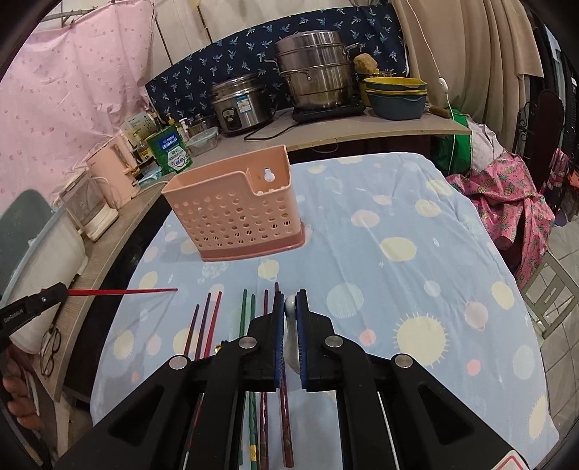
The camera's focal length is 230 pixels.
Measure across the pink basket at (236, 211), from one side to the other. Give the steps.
Physical size ~ 15.7 cm
Opposite edges: (221, 160), (246, 257)
Apparent size = sqrt((246 - 221)**2 + (257 - 160)**2) = 100 px
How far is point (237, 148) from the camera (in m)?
0.746
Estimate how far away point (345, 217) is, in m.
0.369
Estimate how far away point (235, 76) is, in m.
0.909
